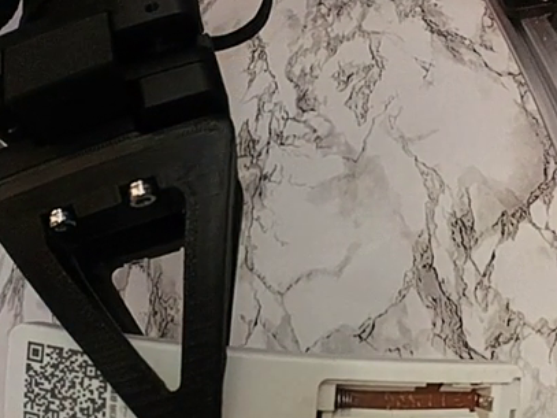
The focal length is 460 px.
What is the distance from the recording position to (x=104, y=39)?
0.297 ft

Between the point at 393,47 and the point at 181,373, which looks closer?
the point at 181,373

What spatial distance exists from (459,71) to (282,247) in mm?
177

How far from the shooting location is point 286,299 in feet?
0.889

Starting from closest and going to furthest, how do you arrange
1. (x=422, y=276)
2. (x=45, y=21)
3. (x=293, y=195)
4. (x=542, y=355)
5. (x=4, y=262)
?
(x=45, y=21)
(x=542, y=355)
(x=422, y=276)
(x=293, y=195)
(x=4, y=262)

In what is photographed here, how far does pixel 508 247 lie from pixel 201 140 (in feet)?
0.623

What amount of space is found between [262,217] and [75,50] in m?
0.227

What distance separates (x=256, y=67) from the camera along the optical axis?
40.4 cm

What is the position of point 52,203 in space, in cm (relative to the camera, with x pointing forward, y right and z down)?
(10.2, -5.4, -0.2)

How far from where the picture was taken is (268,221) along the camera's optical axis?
12.10 inches

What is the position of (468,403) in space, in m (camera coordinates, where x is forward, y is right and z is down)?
(0.118, 0.055, 0.056)

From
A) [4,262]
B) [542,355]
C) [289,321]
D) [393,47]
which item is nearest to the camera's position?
[542,355]

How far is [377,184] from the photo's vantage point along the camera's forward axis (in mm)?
285

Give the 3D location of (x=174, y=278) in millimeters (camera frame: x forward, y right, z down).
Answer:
(318, -73, 48)

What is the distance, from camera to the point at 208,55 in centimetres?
10.5

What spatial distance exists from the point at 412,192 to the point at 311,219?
6.6 cm

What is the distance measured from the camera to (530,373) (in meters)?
0.190

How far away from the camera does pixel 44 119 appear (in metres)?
0.097

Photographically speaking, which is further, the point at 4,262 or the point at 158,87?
the point at 4,262

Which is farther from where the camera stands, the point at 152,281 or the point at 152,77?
the point at 152,281

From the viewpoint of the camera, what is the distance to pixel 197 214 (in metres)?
0.106
